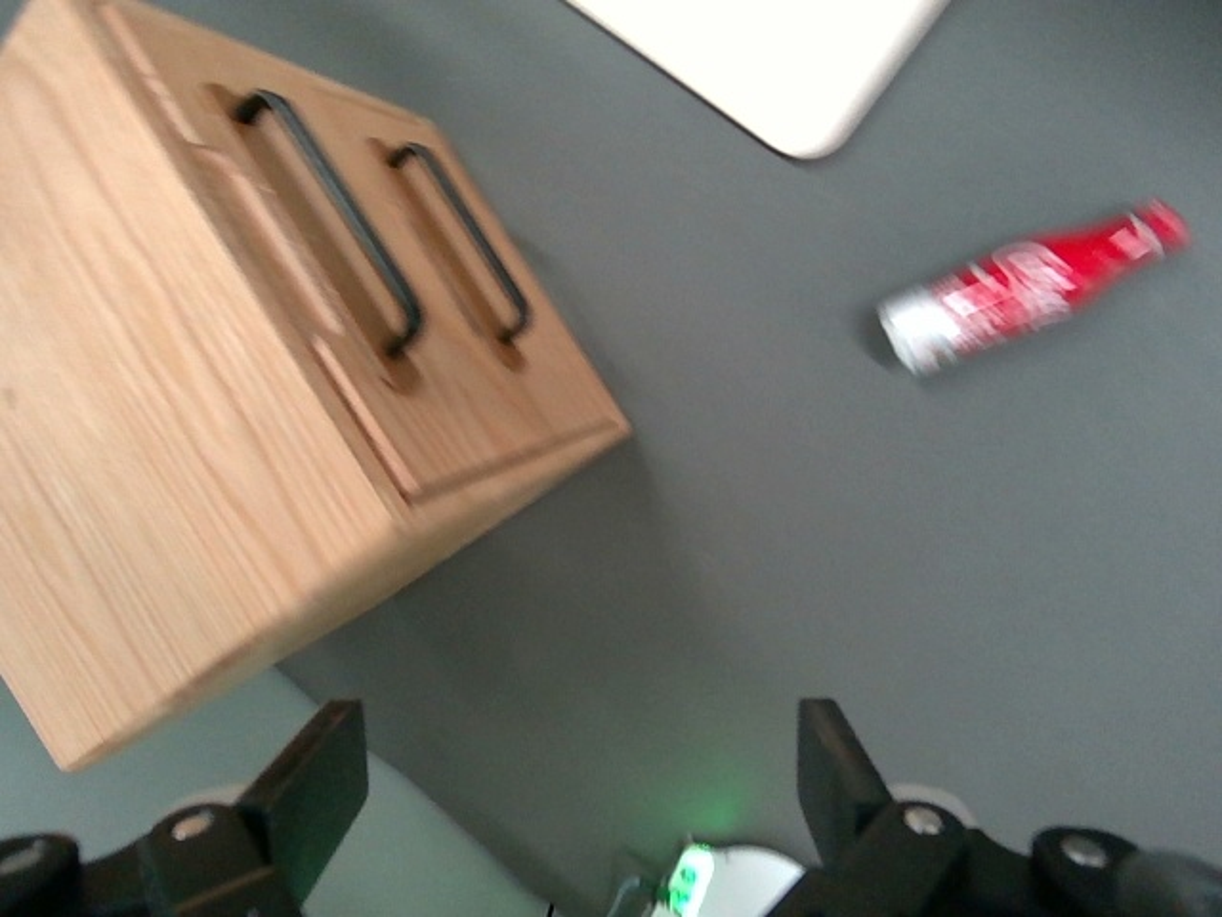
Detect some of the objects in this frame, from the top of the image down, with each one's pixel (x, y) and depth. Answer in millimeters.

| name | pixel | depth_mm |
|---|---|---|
| white board | [799, 75] | 559 |
| red bottle | [1024, 287] | 512 |
| wooden cabinet | [272, 356] | 358 |

